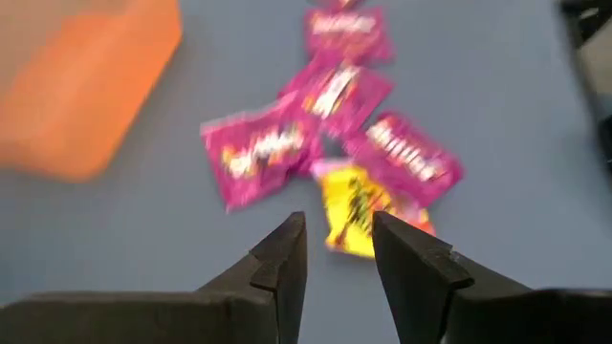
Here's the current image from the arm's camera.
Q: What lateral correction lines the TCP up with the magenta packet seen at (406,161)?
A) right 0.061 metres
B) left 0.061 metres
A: A) right 0.061 metres
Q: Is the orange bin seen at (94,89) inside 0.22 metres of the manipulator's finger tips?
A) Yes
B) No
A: A) Yes
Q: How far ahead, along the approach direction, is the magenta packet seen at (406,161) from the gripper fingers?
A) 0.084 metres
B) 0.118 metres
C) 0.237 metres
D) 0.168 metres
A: B) 0.118 metres
